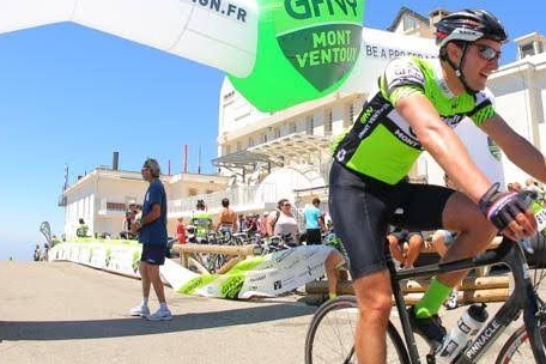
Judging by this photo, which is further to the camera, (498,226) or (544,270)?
(544,270)

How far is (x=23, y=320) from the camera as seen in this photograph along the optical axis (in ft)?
24.2

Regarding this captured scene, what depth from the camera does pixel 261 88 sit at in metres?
8.45

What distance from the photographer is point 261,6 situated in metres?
8.11

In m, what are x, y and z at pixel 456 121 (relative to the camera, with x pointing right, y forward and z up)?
(0.92, 2.88, 0.30)

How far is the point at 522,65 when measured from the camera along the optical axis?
2493 cm

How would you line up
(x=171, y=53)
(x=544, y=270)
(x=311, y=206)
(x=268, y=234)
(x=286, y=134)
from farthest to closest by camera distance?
(x=286, y=134) → (x=268, y=234) → (x=311, y=206) → (x=171, y=53) → (x=544, y=270)

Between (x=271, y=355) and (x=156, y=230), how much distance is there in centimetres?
311

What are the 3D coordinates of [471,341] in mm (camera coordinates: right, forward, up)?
(864, 2563, -693)

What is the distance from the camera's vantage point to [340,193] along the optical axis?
2.84 metres

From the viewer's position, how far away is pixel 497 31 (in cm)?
256

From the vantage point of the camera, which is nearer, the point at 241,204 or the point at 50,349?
the point at 50,349

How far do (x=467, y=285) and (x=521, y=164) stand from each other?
3868mm

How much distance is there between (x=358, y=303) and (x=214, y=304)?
19.7 feet

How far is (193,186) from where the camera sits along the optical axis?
71769 millimetres

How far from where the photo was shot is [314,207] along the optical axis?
14479 mm

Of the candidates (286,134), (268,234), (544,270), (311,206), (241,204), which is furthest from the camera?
(286,134)

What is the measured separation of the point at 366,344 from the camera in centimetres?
271

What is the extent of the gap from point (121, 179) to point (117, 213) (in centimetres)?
428

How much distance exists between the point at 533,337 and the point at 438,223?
0.72m

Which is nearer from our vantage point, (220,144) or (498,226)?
(498,226)

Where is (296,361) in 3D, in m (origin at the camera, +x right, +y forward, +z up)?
(0.20, 4.77, -1.36)

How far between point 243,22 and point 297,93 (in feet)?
4.06
